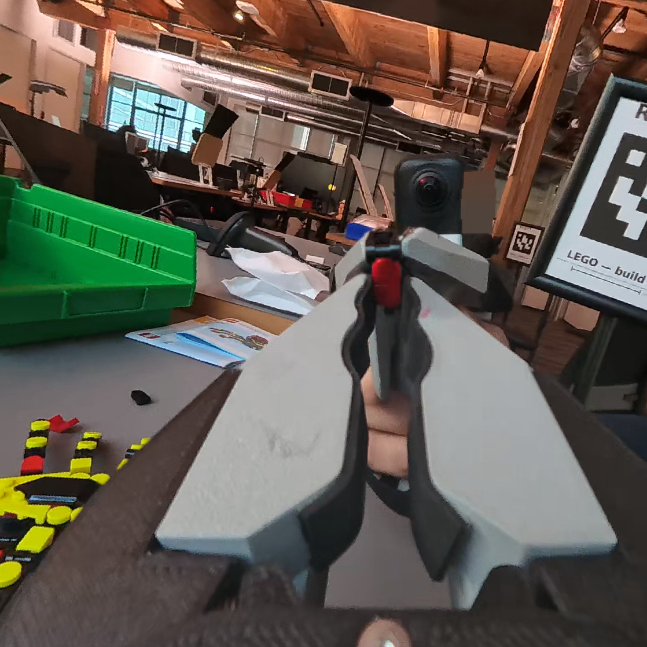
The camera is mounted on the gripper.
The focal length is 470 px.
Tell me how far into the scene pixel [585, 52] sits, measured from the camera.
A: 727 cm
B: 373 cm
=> B
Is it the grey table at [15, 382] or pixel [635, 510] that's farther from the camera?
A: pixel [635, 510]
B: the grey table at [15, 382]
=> B
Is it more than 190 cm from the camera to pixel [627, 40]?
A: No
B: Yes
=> B
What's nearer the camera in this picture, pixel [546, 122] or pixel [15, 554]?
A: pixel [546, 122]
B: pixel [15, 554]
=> B
